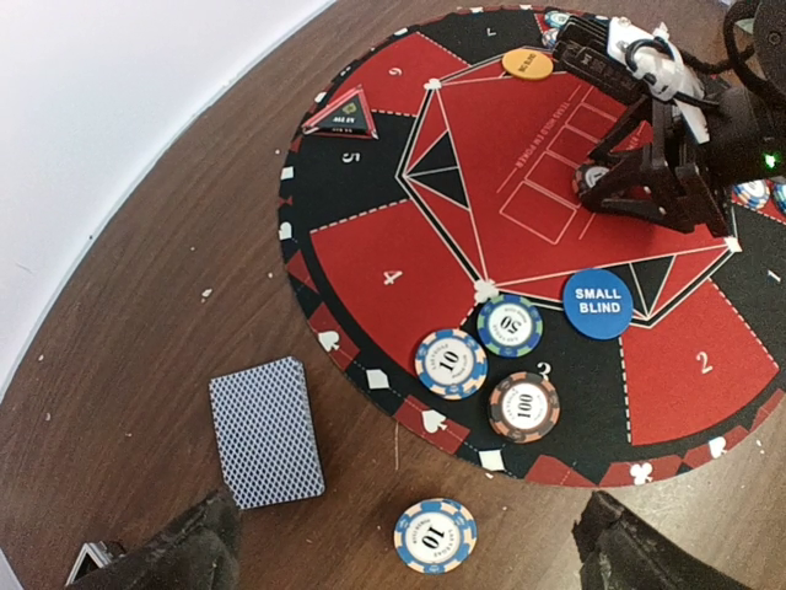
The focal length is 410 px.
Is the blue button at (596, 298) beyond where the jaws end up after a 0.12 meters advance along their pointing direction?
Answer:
Yep.
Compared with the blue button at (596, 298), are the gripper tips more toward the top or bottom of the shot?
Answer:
The gripper tips are closer to the bottom edge than the blue button at (596, 298).
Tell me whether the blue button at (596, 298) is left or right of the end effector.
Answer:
Right, I think.
